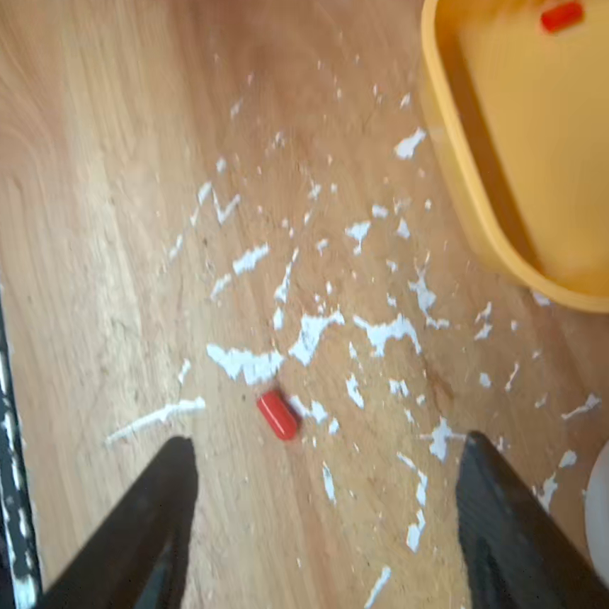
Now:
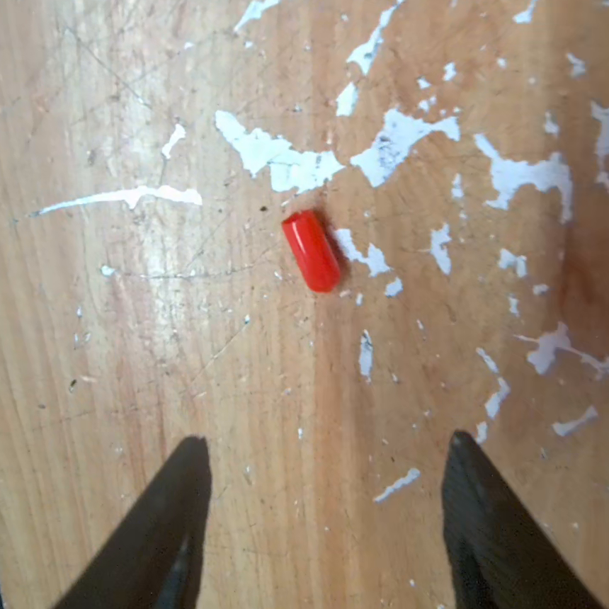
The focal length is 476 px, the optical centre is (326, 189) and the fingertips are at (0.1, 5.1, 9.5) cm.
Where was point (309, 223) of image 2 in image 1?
[273, 398]
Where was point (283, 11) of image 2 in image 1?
[234, 281]
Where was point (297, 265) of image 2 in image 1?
[271, 429]
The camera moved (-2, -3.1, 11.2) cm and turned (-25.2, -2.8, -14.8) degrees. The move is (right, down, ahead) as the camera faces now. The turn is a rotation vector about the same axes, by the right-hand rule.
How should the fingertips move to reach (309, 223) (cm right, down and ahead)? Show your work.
Same point in image 1: (273, 398)
Lens distortion: small, but non-square pixels can throw off triangulation
Depth ≈ 13.9 cm
Right of the camera = (x - centre x) * depth / focal length = (309 - 326) * 13.9 / 476 = -0.5 cm
Down from the camera = (y - centre y) * depth / focal length = (223 - 189) * 13.9 / 476 = 1.0 cm
From the fingertips = (right, down, depth) - fingertips = (-0.5, 1.0, 13.9) - (0.1, 5.1, 9.5) = (-0.6, -4.1, 4.4) cm
Would closing now pinch that exact spot? no
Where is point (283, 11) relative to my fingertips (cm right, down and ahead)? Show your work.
Same point in image 1: (234, 281)
Lens distortion: small, but non-square pixels can throw off triangulation
Depth ≈ 13.4 cm
Right of the camera ≈ -1.2 cm
Down from the camera ≈ -4.7 cm
From the fingertips = (right, down, depth) - fingertips = (-1.2, -4.7, 13.4) - (0.1, 5.1, 9.5) = (-1.3, -9.8, 3.9) cm
Would closing now pinch that exact spot? no
